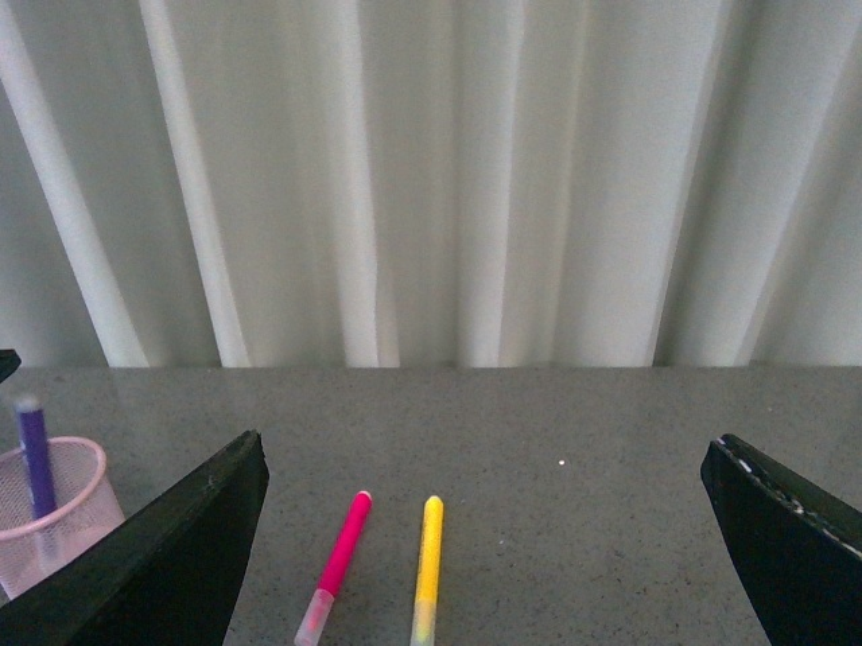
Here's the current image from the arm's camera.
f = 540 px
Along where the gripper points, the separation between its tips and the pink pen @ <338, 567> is 17.8 centimeters.
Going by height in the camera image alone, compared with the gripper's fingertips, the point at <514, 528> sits lower.
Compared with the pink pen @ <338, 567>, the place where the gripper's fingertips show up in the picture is higher.
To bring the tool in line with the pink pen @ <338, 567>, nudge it left.
